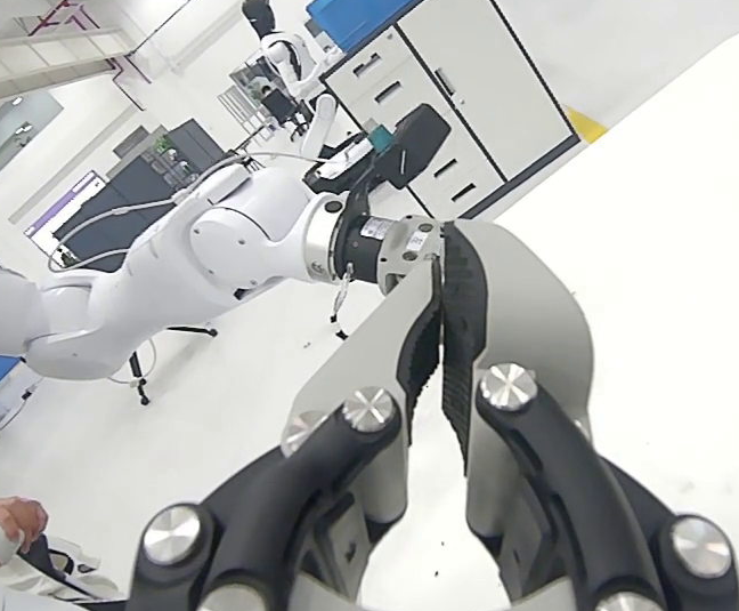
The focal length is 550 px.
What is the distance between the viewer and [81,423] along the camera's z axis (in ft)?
15.772

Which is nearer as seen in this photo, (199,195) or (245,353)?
(199,195)

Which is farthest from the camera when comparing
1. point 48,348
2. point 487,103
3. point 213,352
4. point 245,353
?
point 213,352

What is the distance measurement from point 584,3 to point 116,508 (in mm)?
4721

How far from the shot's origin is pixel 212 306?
1.688 ft

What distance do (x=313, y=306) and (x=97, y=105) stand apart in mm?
4984

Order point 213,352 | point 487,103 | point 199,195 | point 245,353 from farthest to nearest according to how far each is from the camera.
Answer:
point 213,352 → point 245,353 → point 487,103 → point 199,195

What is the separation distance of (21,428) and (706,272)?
7.361 meters

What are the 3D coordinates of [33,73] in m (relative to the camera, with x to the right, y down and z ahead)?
(-3.790, -2.615, 6.004)

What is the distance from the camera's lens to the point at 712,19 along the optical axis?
2302mm

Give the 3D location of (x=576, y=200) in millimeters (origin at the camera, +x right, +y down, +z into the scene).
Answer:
(231, -115, 567)

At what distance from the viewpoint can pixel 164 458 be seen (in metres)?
3.156

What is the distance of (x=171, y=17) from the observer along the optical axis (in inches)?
249.11

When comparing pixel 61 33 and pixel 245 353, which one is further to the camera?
pixel 61 33

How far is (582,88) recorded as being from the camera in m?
2.843

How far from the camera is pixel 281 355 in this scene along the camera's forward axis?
3046 mm

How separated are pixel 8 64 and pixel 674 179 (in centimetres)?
730.3

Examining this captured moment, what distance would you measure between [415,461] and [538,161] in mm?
2358

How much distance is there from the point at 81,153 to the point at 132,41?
1.539 metres

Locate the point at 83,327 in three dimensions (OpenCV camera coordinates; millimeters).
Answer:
(-282, 21, 555)

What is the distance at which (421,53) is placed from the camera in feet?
7.509

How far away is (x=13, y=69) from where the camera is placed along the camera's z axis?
583.1 cm

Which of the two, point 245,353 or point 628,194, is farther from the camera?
point 245,353
